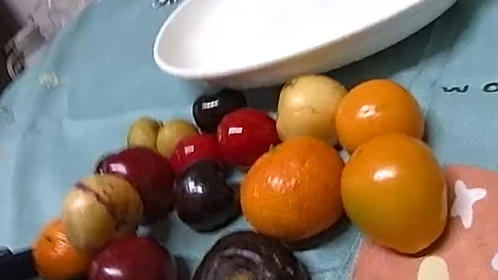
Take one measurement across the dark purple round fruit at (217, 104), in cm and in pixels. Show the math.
Physical size ≈ 3.1 cm
Endpoints: (195, 123), (236, 90)
Size in pixels = sqrt((236 - 195)^2 + (123 - 90)^2) = 53 px
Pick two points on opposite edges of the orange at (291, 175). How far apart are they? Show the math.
Physical size ≈ 4.0 cm
Endpoints: (291, 241), (292, 137)
Size in pixels = sqrt((292 - 291)^2 + (241 - 137)^2) = 104 px
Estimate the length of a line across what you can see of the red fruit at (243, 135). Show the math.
Physical size ≈ 3.0 cm
Endpoints: (221, 154), (268, 115)
Size in pixels = sqrt((268 - 221)^2 + (154 - 115)^2) = 61 px
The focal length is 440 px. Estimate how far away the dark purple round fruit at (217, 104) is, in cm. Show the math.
Distance from the camera = focal length * physical size / size in pixels = 440 * 3.1 / 53 = 25.7 cm
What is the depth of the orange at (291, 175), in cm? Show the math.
Distance from the camera = focal length * physical size / size in pixels = 440 * 4.0 / 104 = 16.9 cm
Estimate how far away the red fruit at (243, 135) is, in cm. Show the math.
Distance from the camera = focal length * physical size / size in pixels = 440 * 3.0 / 61 = 21.6 cm
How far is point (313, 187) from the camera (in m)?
0.159
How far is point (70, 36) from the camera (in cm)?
60.8
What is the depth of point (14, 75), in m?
1.010
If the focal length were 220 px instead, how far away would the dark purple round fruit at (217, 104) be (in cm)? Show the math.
Distance from the camera = focal length * physical size / size in pixels = 220 * 3.1 / 53 = 12.9 cm
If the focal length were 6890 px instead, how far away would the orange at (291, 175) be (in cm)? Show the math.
Distance from the camera = focal length * physical size / size in pixels = 6890 * 4.0 / 104 = 265.0 cm
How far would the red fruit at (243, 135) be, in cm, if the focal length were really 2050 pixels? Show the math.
Distance from the camera = focal length * physical size / size in pixels = 2050 * 3.0 / 61 = 100.8 cm
